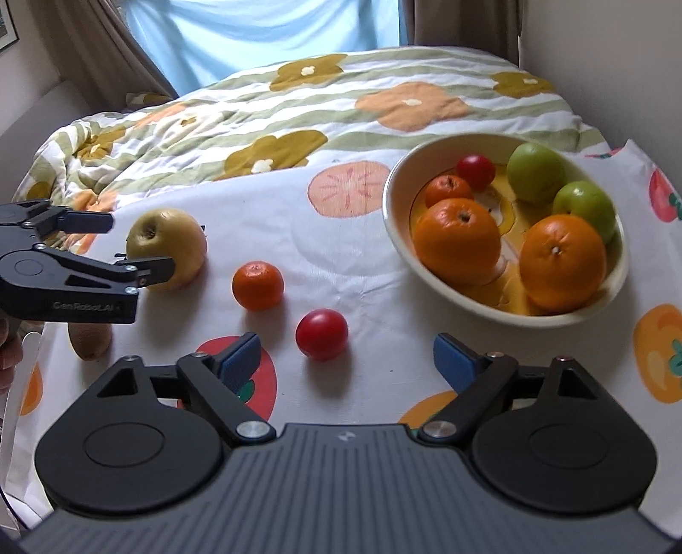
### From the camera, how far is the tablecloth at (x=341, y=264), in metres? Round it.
0.24 m

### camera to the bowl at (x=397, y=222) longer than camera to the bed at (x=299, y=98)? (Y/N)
N

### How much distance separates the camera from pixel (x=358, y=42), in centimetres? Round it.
125 cm

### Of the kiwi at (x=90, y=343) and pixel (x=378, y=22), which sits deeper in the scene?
pixel (x=378, y=22)

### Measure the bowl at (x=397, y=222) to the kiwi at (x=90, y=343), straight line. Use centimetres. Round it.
28 cm

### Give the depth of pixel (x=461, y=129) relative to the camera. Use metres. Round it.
0.65 m

